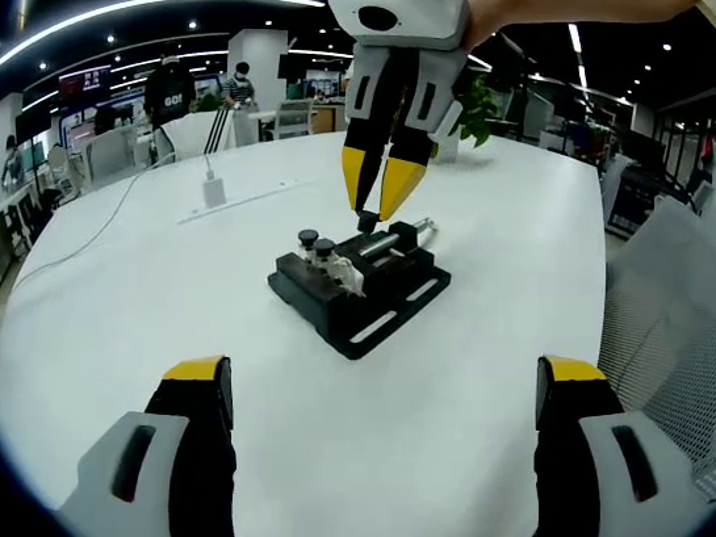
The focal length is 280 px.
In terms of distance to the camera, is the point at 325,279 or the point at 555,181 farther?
the point at 555,181

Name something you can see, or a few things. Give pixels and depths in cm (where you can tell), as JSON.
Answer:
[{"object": "black vise", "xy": [369, 293], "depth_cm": 23.9}, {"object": "small dark rubber stopper", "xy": [365, 218], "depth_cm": 19.6}, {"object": "smooth white table", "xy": [107, 319]}]

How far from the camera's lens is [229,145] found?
1.028 m

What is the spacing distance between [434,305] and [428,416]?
0.394 ft

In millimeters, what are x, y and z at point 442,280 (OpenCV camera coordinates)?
(89, 13, 288)

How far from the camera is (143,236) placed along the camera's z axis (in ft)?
1.213

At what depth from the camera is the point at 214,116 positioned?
3.219 feet

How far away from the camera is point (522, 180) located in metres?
0.682

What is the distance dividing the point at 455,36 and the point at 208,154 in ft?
3.691

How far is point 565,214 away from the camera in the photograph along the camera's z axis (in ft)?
1.575

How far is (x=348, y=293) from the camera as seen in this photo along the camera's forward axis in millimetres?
225

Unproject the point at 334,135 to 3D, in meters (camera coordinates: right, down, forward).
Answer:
(-0.116, -0.601, 1.165)

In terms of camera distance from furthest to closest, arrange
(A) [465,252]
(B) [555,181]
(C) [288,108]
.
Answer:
1. (C) [288,108]
2. (B) [555,181]
3. (A) [465,252]

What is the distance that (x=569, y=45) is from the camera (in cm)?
248.7

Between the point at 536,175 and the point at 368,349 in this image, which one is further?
the point at 536,175

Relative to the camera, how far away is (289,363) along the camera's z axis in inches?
8.13

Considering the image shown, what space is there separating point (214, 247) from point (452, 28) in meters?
0.364

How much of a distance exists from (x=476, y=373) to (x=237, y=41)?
6.102 m
